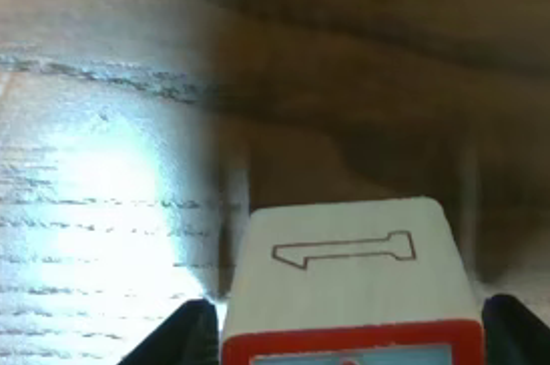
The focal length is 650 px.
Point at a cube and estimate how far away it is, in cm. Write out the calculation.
Pixel: (354, 339)
Edges: (223, 335), (482, 335)
Size in pixels = 482 − 223 = 259 px
Real size ≈ 2.9 cm
Distance = focal length × real size ÷ size in pixels = 650 × 2.9 ÷ 259 = 7.3 cm
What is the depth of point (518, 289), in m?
0.107
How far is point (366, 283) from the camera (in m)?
0.080
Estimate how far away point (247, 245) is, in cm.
9.0
